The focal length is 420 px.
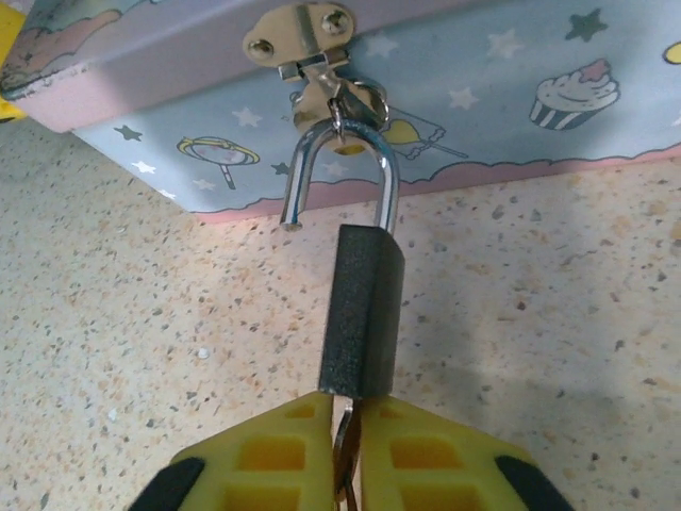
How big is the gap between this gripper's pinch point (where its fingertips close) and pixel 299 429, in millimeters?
22

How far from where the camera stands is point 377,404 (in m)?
0.083

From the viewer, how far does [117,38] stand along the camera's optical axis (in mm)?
84

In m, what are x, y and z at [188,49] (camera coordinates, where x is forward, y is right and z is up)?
(0.081, -0.030, 0.041)

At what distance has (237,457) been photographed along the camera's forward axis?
0.068 meters

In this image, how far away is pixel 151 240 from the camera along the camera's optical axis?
17.4cm

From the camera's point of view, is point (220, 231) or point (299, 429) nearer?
point (299, 429)

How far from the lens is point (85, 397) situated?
0.153 meters

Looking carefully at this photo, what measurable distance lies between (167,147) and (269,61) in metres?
0.049

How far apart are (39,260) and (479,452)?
0.221 meters

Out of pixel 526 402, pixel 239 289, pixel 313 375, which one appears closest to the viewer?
pixel 526 402

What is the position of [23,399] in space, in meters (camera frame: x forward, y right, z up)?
(0.167, -0.129, -0.057)

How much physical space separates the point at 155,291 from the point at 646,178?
6.40 inches

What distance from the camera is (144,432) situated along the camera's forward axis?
0.136 meters

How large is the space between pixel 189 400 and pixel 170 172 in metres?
0.073

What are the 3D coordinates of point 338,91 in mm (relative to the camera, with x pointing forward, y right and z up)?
(89, -1, 36)

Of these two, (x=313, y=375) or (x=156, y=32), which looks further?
(x=313, y=375)

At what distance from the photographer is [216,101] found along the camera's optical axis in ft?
0.325

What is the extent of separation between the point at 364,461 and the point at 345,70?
0.075 metres

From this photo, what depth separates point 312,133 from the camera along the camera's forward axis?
0.093 meters

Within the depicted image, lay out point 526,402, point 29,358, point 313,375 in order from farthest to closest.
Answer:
point 29,358 > point 313,375 > point 526,402

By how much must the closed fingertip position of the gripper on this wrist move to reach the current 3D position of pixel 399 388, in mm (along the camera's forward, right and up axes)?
(16, 14, 1)

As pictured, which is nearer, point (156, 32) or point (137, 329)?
point (156, 32)

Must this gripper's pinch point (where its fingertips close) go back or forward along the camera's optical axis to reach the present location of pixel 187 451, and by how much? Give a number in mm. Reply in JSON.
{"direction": "back", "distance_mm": 26}

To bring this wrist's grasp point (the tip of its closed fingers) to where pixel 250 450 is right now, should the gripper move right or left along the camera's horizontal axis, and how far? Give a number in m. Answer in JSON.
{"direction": "left", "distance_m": 0.017}

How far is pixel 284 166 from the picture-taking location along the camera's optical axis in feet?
0.400

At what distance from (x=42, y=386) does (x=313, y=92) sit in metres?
0.162
